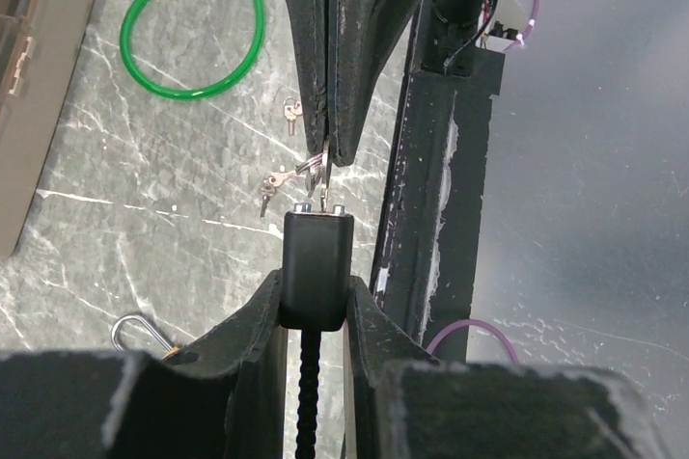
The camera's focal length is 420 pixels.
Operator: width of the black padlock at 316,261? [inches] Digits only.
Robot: 0.7
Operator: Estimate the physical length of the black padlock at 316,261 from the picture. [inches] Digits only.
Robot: 1.2
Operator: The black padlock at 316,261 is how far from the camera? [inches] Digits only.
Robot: 4.2
